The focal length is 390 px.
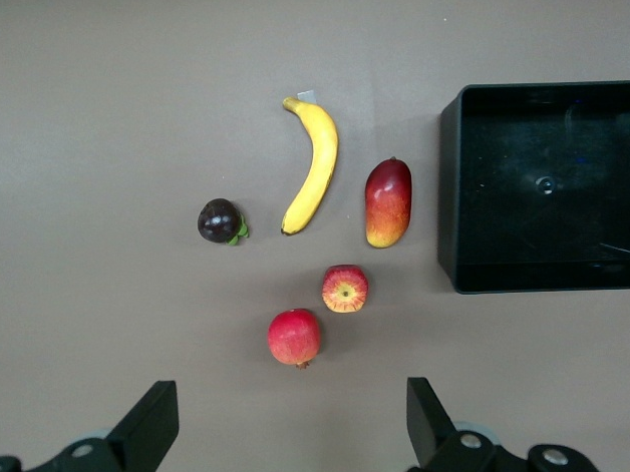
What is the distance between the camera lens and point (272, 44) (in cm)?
54.0

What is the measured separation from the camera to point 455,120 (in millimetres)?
449

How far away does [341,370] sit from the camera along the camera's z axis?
1.987ft

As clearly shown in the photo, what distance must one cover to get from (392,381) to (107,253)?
1.593ft

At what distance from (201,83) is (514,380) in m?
0.644

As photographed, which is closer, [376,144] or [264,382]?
[376,144]

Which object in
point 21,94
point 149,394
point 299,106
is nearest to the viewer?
point 149,394

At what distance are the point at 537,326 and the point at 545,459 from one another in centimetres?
56.1

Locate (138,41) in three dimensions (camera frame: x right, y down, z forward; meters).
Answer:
(-0.249, -0.275, 0.551)

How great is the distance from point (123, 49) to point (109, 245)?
0.939ft

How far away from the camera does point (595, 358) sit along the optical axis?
576 millimetres

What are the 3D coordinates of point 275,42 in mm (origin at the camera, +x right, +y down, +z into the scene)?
(-55, -268, 540)

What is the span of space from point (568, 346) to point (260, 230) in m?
0.496

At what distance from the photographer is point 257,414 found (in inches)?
24.65

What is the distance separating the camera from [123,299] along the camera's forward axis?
0.611 meters

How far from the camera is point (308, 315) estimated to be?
0.564 m

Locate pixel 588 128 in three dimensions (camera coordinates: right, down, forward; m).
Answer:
(0.372, -0.146, 0.523)

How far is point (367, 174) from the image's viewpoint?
1.835 feet

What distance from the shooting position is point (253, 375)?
2.022 feet

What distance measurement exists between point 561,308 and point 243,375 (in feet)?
1.630

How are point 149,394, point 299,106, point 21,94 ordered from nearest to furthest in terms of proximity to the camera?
point 149,394 → point 299,106 → point 21,94

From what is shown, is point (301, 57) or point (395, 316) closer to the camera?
point (301, 57)

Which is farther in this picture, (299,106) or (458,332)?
(458,332)
